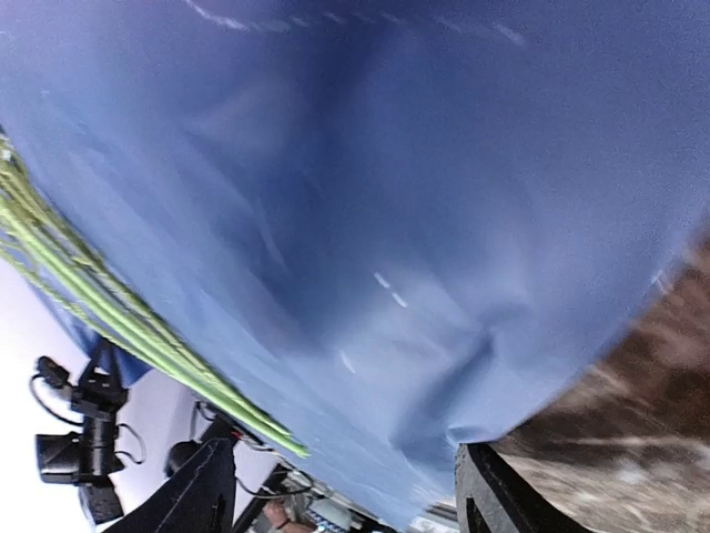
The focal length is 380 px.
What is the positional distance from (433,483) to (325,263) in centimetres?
13.9

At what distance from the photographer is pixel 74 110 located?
8.3 cm

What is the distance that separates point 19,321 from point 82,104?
84.0 centimetres

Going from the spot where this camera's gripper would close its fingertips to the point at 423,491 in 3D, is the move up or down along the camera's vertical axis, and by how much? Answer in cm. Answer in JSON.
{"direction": "down", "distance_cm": 7.0}

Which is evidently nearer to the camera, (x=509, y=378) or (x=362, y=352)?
(x=509, y=378)

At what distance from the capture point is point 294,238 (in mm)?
69

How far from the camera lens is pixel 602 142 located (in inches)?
1.11

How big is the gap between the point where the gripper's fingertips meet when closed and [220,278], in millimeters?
62

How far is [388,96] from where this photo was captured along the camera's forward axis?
1.50 inches

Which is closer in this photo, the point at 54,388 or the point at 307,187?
the point at 307,187

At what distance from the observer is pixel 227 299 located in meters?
0.12

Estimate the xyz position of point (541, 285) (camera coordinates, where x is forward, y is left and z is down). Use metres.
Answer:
(0.044, -0.025, 0.002)

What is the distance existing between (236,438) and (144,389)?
287 mm

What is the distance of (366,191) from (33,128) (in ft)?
0.53

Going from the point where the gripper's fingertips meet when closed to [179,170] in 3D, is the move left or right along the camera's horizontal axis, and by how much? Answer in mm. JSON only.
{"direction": "left", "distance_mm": 36}

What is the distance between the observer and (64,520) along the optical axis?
0.58 meters

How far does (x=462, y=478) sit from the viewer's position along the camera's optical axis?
0.307 ft

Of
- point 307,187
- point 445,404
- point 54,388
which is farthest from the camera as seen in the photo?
point 54,388

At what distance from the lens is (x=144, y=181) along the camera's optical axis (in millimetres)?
90

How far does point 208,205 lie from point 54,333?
0.84 metres

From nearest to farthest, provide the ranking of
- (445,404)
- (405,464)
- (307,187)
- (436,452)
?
1. (307,187)
2. (445,404)
3. (436,452)
4. (405,464)

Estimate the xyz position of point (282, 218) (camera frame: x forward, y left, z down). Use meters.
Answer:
(0.067, 0.011, -0.009)

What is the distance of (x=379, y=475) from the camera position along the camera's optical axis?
0.664 ft

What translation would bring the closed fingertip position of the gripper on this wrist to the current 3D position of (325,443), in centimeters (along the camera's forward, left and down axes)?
(12.1, 1.2, 5.5)

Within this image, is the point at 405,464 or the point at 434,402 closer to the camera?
the point at 434,402

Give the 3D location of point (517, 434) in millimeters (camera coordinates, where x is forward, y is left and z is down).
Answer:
(76, -40, 39)

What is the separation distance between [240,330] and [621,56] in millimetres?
135
